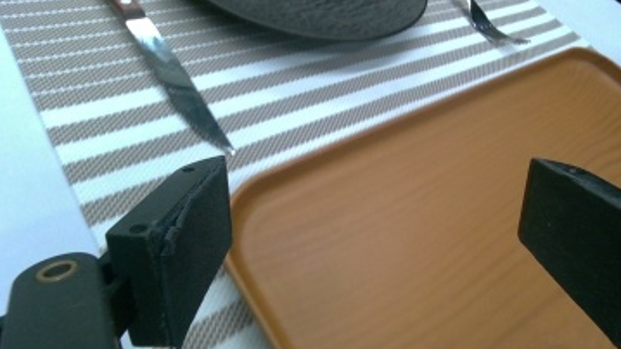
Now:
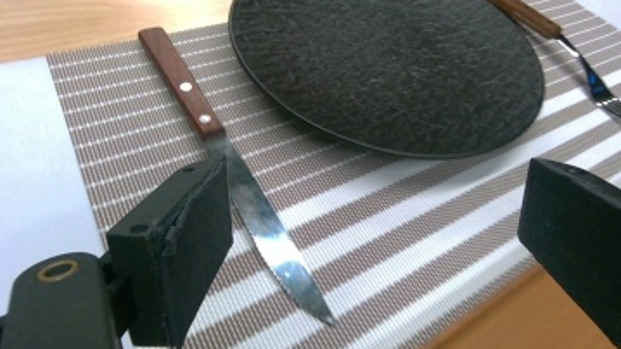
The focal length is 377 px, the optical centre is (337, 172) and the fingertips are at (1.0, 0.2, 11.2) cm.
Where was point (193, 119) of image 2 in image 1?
[114, 2]
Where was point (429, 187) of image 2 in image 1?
[324, 71]
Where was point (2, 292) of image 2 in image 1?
out of view
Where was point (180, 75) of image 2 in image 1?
out of view
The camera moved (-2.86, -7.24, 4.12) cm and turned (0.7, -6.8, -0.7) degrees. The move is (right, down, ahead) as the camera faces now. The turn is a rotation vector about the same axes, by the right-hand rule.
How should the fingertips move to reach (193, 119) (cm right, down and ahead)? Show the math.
Same point in image 1: (114, 2)
Lens distortion: small
Corrected for the turn = (114, 2) rotated by (-0.7, 6.8, 0.7) degrees = (174, 15)
Shift in y = 15 − 119 = -104 px
Pixels from centre = 15 − 172 = -157 px
Depth = (focal length × move down − pixels from centre × move ahead) ÷ shift = (377 × (-7.24) − (-157) × 4.12) ÷ (-104) = (-2729.48 − (-646.84)) ÷ (-104) = -2082.64 ÷ (-104) = 20.0 cm
Right of the camera = (x − centre x) × depth ÷ focal length = (193 − 337) × 20.0 ÷ 377 = -7.6 cm
Down from the camera = (y − centre y) × depth ÷ focal length = (119 − 172) × 20.0 ÷ 377 = -2.8 cm
From the fingertips = (right, down, depth) − fingertips = (-7.6, -2.8, 20.0) − (1.0, 0.2, 11.2) = (-8.6, -3.0, 8.8) cm
Between the fingers? no
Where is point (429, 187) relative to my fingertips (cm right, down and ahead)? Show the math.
Same point in image 1: (324, 71)
Lens distortion: small
Corrected for the turn = (324, 71) rotated by (-0.7, 6.8, 0.7) degrees = (370, 76)
Shift in y = 76 − 187 = -111 px
Pixels from centre = 76 − 172 = -96 px
Depth = (focal length × move down − pixels from centre × move ahead) ÷ shift = (377 × (-7.24) − (-96) × 4.12) ÷ (-111) = (-2729.48 − (-395.52)) ÷ (-111) = -2333.96 ÷ (-111) = 21.0 cm
Right of the camera = (x − centre x) × depth ÷ focal length = (429 − 337) × 21.0 ÷ 377 = 5.1 cm
Down from the camera = (y − centre y) × depth ÷ focal length = (187 − 172) × 21.0 ÷ 377 = 0.8 cm
From the fingertips = (right, down, depth) − fingertips = (5.1, 0.8, 21.0) − (1.0, 0.2, 11.2) = (4.1, 0.6, 9.8) cm
Between the fingers? no
